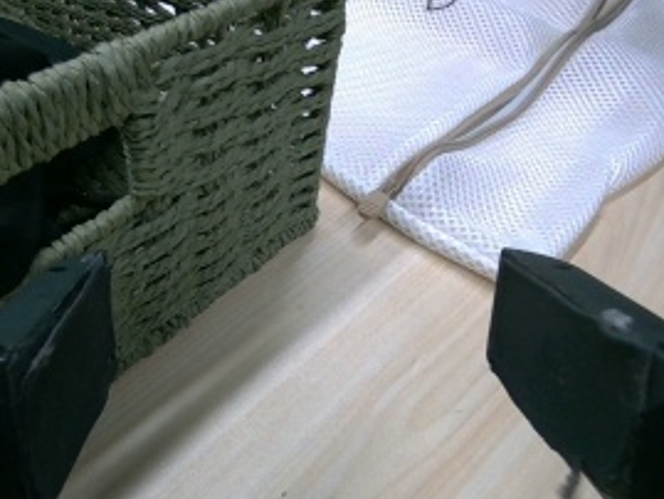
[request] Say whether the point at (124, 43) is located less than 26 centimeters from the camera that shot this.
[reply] yes
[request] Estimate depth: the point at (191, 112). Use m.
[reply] 0.143 meters
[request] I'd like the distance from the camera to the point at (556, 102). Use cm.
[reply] 33.0 centimeters
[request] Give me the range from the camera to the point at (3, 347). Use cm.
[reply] 6.3 centimeters
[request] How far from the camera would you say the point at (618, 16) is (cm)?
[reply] 39.0 centimeters
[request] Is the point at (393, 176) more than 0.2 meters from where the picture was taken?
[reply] yes
